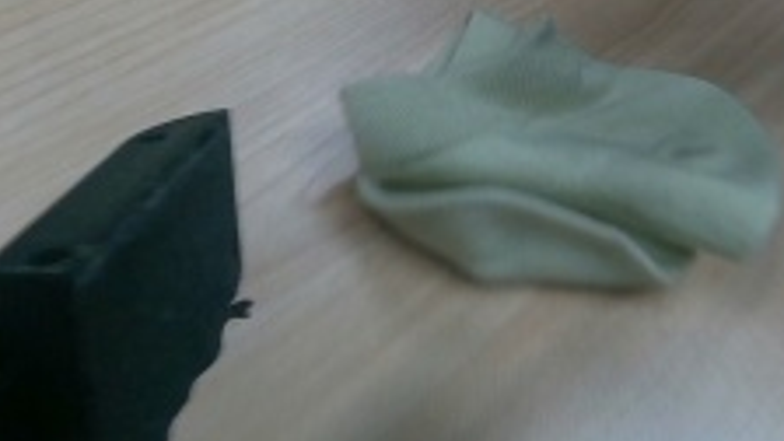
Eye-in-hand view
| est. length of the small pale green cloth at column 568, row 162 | 0.096 m |
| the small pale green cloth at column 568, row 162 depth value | 0.160 m |
